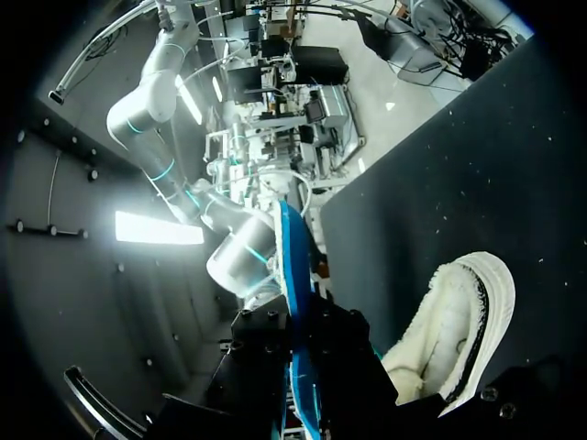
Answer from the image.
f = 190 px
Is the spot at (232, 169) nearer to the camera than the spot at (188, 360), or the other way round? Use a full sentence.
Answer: When the spot at (188, 360) and the spot at (232, 169) are compared by distance to the camera, the closer is the spot at (232, 169).
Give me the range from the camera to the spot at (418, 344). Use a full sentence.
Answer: The range from the camera to the spot at (418, 344) is 0.13m.
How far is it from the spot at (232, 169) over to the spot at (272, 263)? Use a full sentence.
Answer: The distance of the spot at (232, 169) from the spot at (272, 263) is about 1.25m.
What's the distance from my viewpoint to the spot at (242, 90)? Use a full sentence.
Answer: Along the camera's viewing axis, the spot at (242, 90) is 1.66m out.
